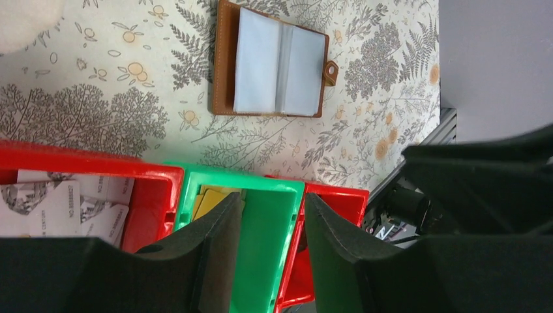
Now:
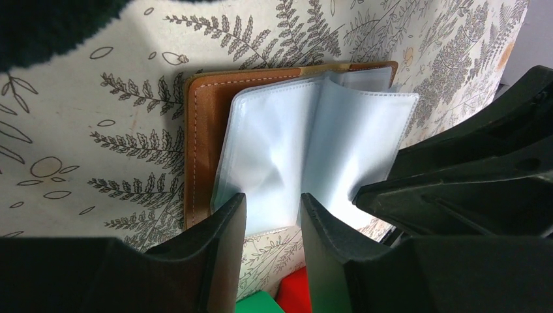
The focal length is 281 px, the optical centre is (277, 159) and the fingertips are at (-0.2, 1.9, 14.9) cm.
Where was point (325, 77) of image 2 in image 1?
[284, 24]
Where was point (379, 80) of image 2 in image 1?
[317, 42]
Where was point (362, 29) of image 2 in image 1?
[300, 6]
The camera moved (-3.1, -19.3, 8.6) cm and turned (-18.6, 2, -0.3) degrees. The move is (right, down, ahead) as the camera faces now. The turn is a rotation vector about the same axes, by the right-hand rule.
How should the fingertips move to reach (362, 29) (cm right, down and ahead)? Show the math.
Same point in image 1: (300, 6)
Lens distortion: small
Corrected for the turn = (300, 6) rotated by (18.6, -2, 0.3) degrees = (297, -143)
Shift in y = -143 − 29 = -172 px
Pixels from centre = -143 − 159 = -302 px
Depth = (focal length × move down − pixels from centre × move ahead) / shift = (281 × (-19.3) − (-302) × 8.6) / (-172) = (-5423.3 − (-2597.2)) / (-172) = -2826.1 / (-172) = 16.4 cm
Right of the camera = (x − centre x) × depth / focal length = (362 − 277) × 16.4 / 281 = 5.0 cm
Down from the camera = (y − centre y) × depth / focal length = (29 − 159) × 16.4 / 281 = -7.6 cm
Offset = (right, down, depth) − fingertips = (5.0, -7.6, 16.4) − (-0.2, 1.9, 14.9) = (5.2, -9.5, 1.5) cm
Between the fingers? no
